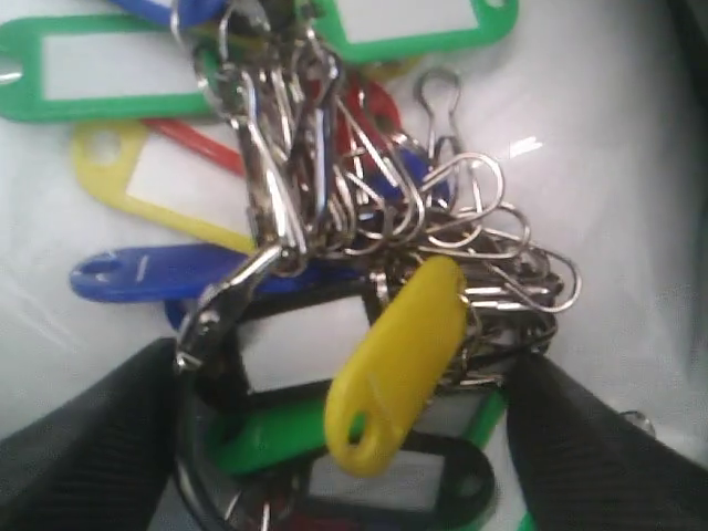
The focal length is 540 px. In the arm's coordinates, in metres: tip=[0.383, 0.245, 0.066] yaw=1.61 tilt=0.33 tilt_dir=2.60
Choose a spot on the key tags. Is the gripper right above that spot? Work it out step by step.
Key tags: pixel (332, 199)
Where the gripper would land: (350, 387)
Error right in the picture ≈ -0.007 m
Error up in the picture ≈ 0.041 m
Picture right, in the arm's axes = (cos(yaw), sin(yaw)) = (cos(1.61), sin(1.61)) = (-0.039, 0.999)
Picture up, in the arm's axes = (-sin(yaw), cos(yaw)) = (-0.999, -0.039)
Move = error right × picture right + error up × picture up = -0.007 × (-0.039, 0.999) + 0.041 × (-0.999, -0.039) = (-0.041, -0.009) m
Goal = tip + move = (0.383, 0.245) + (-0.041, -0.009) = (0.342, 0.236) m
Distance to move = √((-0.041)² + (-0.009)²) = 0.042 m
Lined up (within 0.02 m)? 0.042 ≥ 0.02, so no
